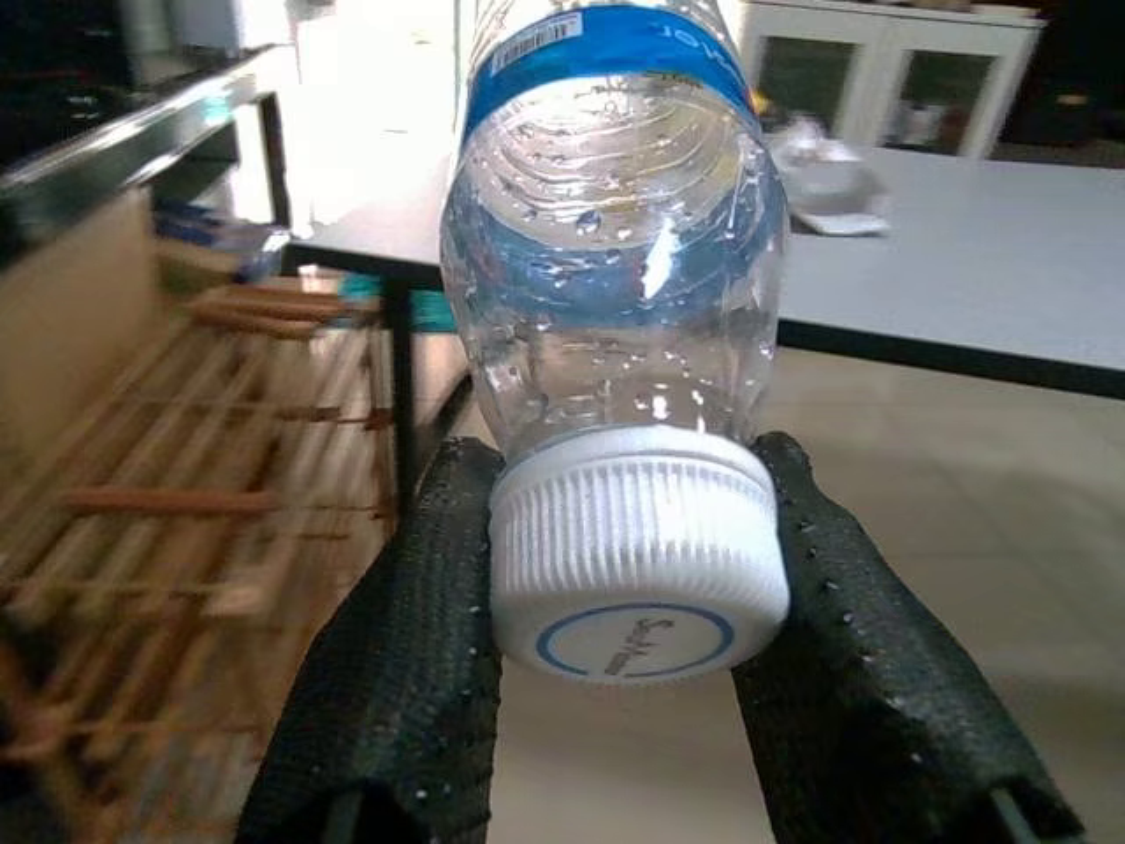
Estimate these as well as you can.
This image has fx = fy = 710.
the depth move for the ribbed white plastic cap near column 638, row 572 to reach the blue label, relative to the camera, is farther
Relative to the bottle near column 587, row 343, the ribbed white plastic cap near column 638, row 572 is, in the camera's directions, 0.3 centimeters right, 2.2 centimeters down and 2.5 centimeters back.
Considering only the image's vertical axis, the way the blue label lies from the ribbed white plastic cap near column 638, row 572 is up.
